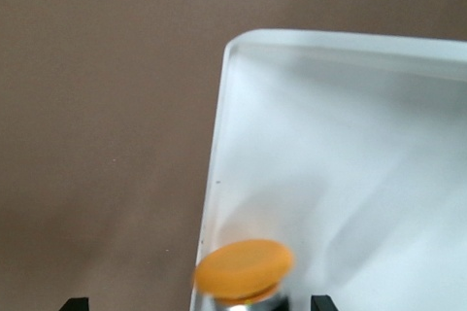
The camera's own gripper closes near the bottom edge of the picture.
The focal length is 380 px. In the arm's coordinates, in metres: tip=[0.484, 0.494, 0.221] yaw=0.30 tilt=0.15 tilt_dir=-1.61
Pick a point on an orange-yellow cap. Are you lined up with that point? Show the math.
Orange-yellow cap: pixel (245, 268)
Going straight down, the gripper lands at: (201, 295)
Gap right in the image ≈ 0.020 m
Gap up in the image ≈ 0.019 m
Image right, in the arm's axes = (cos(yaw), sin(yaw)) = (cos(0.30), sin(0.30)) = (0.955, 0.296)
Image up, in the arm's axes = (-sin(yaw), cos(yaw)) = (-0.296, 0.955)
Move = gap right × image right + gap up × image up = 0.020 × (0.955, 0.296) + 0.019 × (-0.296, 0.955) = (0.013, 0.024) m
Target = tip + move = (0.484, 0.494) + (0.013, 0.024) = (0.497, 0.518) m
Length of the move = √(0.013² + 0.024²) = 0.027 m
Lined up (within 0.02 m)? 0.027 ≥ 0.02, so no
